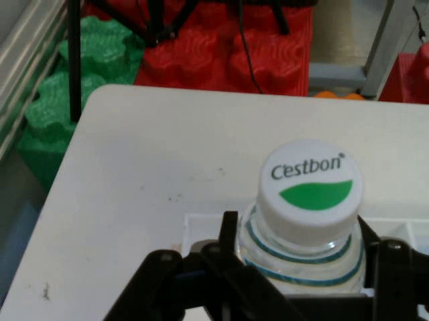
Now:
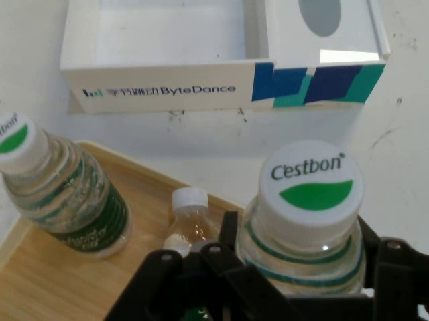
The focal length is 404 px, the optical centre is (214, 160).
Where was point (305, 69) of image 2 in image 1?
out of view
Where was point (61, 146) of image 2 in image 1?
out of view
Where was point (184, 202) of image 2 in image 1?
out of view
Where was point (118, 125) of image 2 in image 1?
out of view
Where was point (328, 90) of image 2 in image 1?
out of view
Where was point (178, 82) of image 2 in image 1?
out of view
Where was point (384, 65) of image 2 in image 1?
out of view
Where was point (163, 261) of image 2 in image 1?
on the gripper
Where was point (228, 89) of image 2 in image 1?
out of view
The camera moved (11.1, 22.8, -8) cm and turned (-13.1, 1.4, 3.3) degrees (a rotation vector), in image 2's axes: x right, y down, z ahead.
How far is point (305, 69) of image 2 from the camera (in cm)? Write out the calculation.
Same point in image 1: out of view, so can't triangulate
Estimated depth ~ 37.4 cm
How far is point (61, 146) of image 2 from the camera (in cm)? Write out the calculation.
Same point in image 1: out of view, so can't triangulate
Estimated depth ~ 24.8 cm
